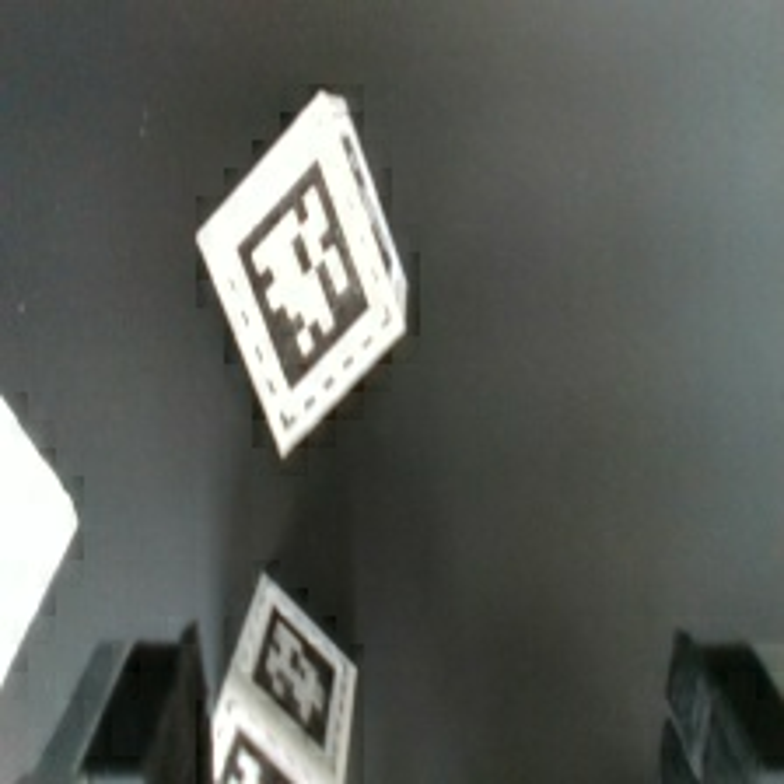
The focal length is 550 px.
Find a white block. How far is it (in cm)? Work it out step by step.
Position in the image: (302, 264)
Edges: (221, 303), (388, 240)
Apparent span = √((388 - 221)² + (303 - 240)²) = 178 px
True span ≈ 3.9 cm
Distance from the camera = focal length · true span / apparent span = 550 · 3.9 / 178 = 12.1 cm
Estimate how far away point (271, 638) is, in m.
0.143
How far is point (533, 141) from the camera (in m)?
0.137
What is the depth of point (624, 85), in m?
0.135
